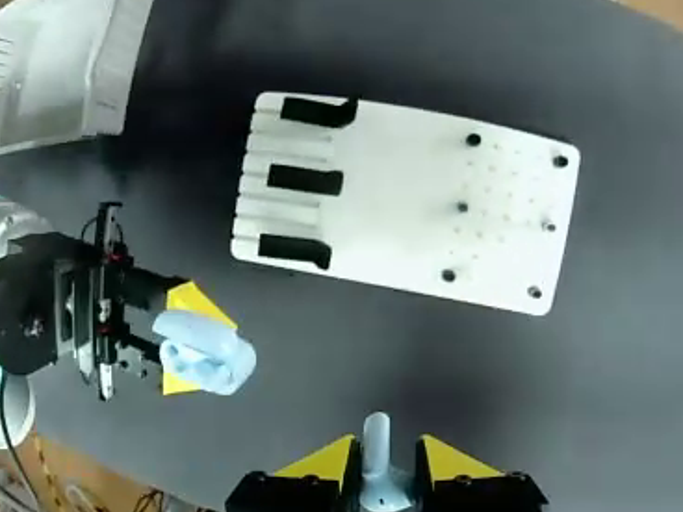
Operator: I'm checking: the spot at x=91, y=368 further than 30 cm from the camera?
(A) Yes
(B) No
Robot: B
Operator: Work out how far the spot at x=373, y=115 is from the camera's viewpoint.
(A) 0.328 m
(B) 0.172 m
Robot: A
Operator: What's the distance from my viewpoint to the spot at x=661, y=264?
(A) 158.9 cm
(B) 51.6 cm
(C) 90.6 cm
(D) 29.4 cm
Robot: D
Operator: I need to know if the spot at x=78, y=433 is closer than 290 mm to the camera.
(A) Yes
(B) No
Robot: B
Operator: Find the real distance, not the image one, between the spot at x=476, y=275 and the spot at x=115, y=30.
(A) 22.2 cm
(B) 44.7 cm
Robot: B
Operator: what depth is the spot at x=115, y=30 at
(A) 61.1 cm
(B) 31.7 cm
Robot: B
